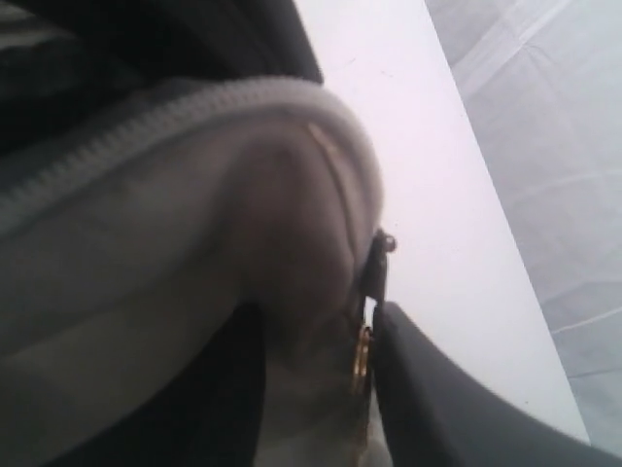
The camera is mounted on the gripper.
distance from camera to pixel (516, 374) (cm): 41.3
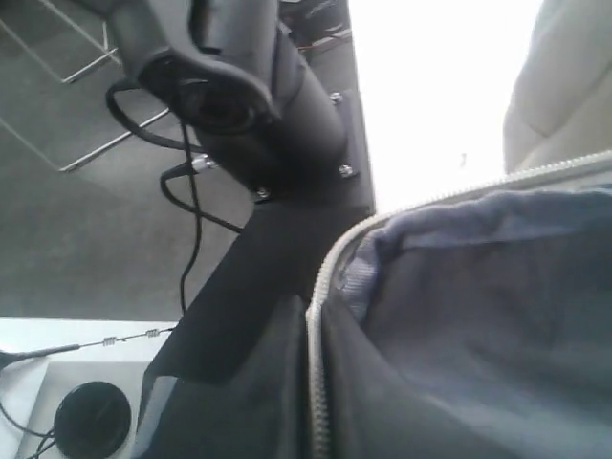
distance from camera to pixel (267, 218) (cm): 36.9
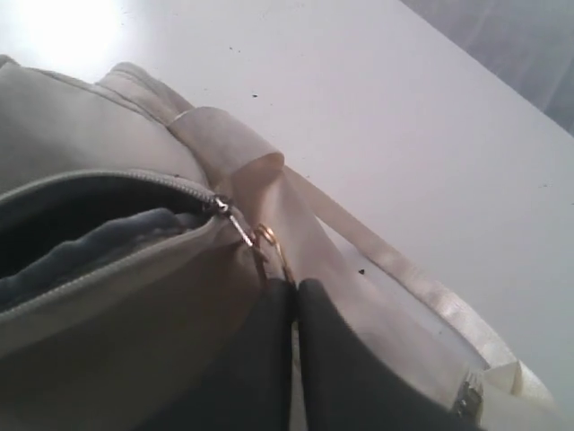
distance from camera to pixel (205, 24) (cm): 53.4
